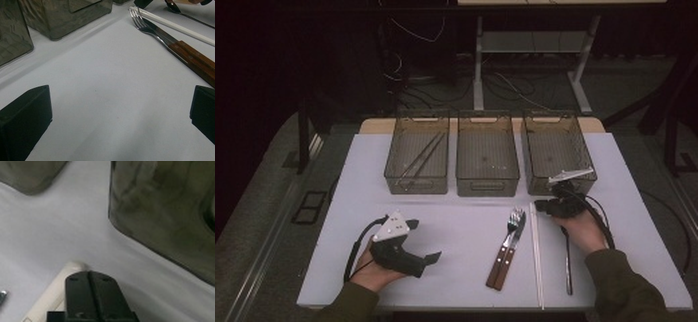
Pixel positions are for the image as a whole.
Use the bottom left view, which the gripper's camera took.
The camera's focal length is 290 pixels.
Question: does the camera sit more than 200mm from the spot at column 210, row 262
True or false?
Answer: False.

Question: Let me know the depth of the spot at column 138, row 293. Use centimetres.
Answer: 11.5cm.

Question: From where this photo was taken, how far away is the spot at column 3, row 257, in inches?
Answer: 4.8in.

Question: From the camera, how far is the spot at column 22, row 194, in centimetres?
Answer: 13.7cm.

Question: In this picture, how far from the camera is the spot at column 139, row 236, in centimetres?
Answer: 12.0cm.

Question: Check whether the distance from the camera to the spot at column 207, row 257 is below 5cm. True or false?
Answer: False.

